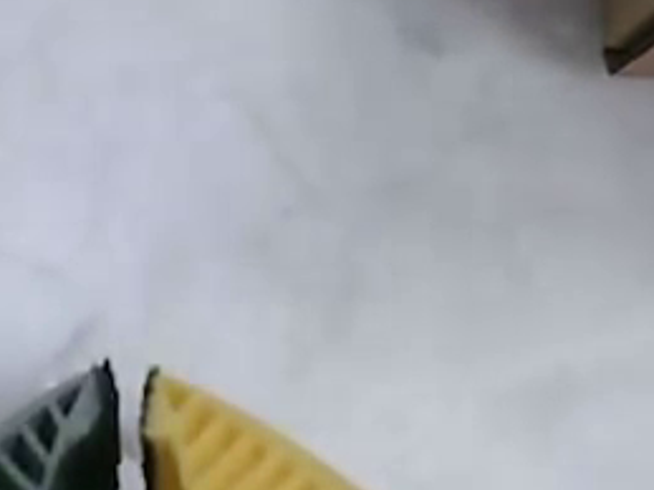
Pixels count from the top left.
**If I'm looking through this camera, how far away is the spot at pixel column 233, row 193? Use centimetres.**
15.8 cm

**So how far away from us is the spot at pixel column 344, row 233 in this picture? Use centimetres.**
15.9 cm

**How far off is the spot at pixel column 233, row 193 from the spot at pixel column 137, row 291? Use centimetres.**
1.9 cm

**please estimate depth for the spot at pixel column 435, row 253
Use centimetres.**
15.9 cm

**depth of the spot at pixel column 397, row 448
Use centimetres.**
15.5 cm

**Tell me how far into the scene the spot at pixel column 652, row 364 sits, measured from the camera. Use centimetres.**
16.0 cm

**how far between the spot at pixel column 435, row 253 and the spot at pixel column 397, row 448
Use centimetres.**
2.7 cm

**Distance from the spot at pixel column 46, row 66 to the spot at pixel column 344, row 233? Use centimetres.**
4.8 cm

